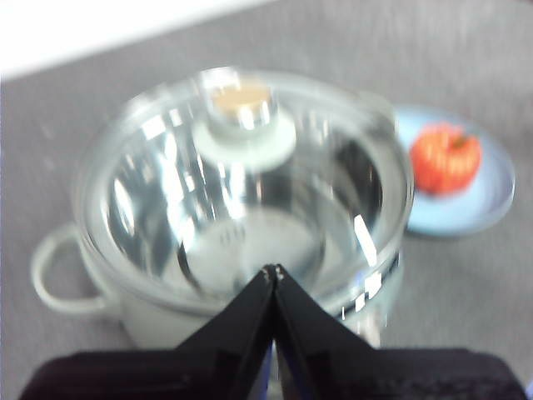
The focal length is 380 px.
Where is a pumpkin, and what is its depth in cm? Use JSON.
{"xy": [445, 158], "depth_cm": 41.7}
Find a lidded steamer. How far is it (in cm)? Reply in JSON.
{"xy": [92, 275], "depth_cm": 23.9}
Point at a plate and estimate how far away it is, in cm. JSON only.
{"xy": [487, 204], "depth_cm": 42.2}
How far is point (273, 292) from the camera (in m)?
0.11
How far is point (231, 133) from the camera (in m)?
0.23
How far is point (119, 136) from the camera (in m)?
0.31
